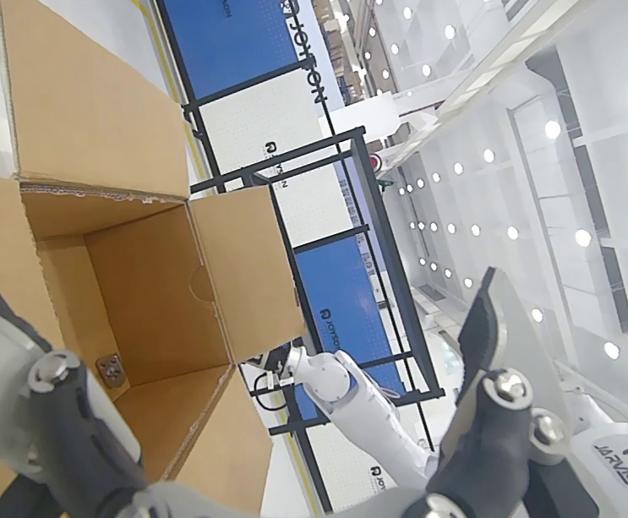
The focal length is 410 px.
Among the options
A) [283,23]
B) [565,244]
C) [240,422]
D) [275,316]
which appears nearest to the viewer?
[240,422]

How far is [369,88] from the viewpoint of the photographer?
248.00 inches

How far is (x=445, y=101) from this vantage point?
5.558m

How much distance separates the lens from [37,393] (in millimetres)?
73

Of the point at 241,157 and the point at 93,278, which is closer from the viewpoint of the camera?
the point at 93,278

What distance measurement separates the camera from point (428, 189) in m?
6.752

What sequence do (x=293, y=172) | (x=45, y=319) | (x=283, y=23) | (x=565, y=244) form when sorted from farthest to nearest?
(x=565, y=244) > (x=283, y=23) > (x=293, y=172) > (x=45, y=319)

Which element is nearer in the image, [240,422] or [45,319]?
[45,319]

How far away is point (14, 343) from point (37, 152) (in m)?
0.211

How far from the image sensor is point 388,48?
20.171 feet

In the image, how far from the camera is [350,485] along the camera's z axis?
3.306m

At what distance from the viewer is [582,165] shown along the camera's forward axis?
452.2cm

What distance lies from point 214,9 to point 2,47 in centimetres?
359.1

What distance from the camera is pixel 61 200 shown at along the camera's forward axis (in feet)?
1.037

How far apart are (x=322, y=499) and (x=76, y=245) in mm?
3467

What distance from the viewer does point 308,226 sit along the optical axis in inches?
131.41

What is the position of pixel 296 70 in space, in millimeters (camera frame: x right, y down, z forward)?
(-140, -1502, 3189)

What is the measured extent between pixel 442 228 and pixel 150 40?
520.3cm

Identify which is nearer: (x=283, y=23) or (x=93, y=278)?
(x=93, y=278)

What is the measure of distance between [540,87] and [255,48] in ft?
11.172

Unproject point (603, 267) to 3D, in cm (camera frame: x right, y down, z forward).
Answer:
(323.3, 9.4, 461.4)

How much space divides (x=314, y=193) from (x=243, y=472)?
9.758 ft

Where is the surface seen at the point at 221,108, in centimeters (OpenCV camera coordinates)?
(-75.4, -123.4, 325.3)
